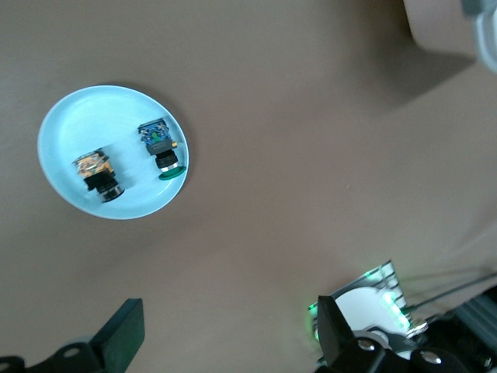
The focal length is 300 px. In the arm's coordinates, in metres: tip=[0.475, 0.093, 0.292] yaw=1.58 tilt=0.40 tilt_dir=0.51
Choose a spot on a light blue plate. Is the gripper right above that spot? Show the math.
Light blue plate: pixel (97, 116)
Going straight down, the gripper lands at: (200, 146)
Error right in the image: about -0.129 m
Error up in the image: about 0.050 m
Image right, in the arm's axes = (cos(yaw), sin(yaw)) = (cos(1.58), sin(1.58)) = (-0.009, 1.000)
Image up, in the arm's axes = (-sin(yaw), cos(yaw)) = (-1.000, -0.009)
Move = error right * image right + error up * image up = -0.129 * (-0.009, 1.000) + 0.050 * (-1.000, -0.009) = (-0.049, -0.129) m
Target = tip + move = (0.475, 0.093) + (-0.049, -0.129) = (0.426, -0.036) m
Length of the move = sqrt((-0.049)^2 + (-0.129)^2) = 0.138 m
Lined up (within 0.02 m)? 0.138 >= 0.02, so no
